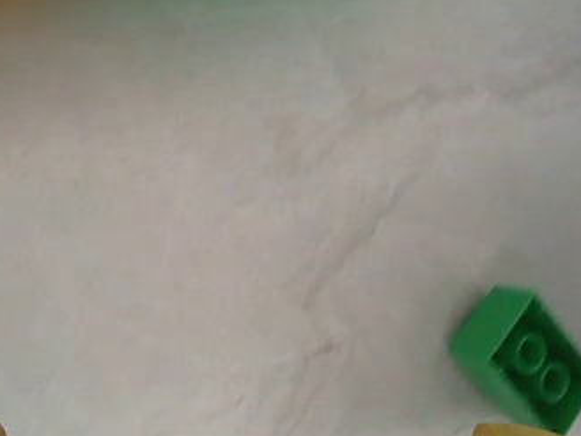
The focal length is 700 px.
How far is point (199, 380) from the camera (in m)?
0.216
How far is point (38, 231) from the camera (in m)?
0.197
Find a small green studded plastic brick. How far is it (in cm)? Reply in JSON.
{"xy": [514, 346], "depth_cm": 23.9}
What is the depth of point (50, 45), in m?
0.199
